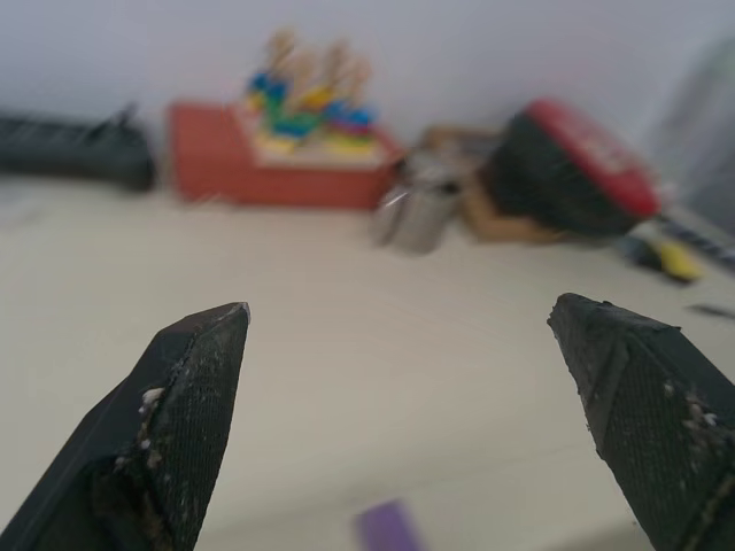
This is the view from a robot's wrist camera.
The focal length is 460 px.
Question: Relative to the surface at [389, 506], how far back does the surface at [383, 232] sit?
Answer: Approximately 21.5 cm

Question: Relative to the surface at [239, 144], how far back does the surface at [351, 100] sit?
Answer: Approximately 9.1 cm

Question: Relative to the surface at [589, 303], how far back does the surface at [693, 132] sit?
Answer: Approximately 71.2 cm

Question: Work out how far the surface at [257, 138] is from the camera's viewpoint.
Answer: Approximately 44.7 cm

